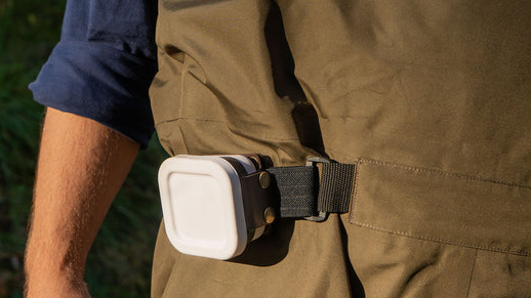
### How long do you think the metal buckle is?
6.1 centimeters

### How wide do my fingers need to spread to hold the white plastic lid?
9.8 centimeters

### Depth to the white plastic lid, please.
91.4 centimeters

